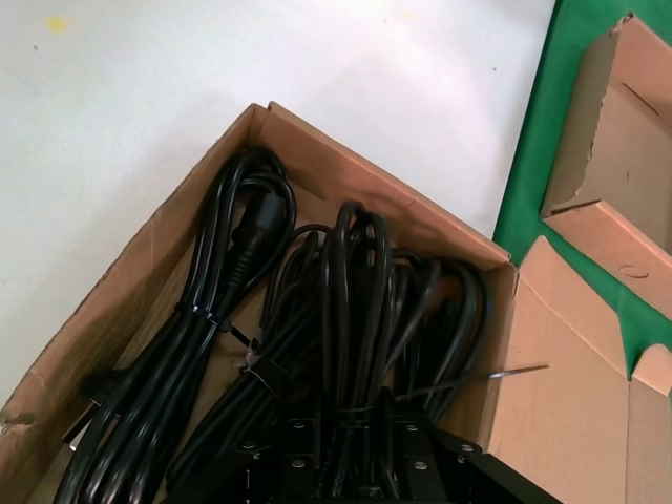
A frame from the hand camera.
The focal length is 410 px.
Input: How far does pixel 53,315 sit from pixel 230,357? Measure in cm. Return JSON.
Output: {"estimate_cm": 9.2}
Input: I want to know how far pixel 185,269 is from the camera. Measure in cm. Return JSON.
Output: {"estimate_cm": 23.7}
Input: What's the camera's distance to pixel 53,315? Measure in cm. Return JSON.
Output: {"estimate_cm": 20.8}
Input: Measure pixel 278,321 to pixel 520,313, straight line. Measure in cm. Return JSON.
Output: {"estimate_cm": 15.2}
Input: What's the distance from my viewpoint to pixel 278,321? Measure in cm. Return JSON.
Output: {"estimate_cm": 22.1}
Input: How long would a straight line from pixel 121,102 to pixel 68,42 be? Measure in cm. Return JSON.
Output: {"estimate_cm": 4.7}
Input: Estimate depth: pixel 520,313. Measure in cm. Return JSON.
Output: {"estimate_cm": 26.0}
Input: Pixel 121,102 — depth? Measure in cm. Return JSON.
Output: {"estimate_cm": 25.1}
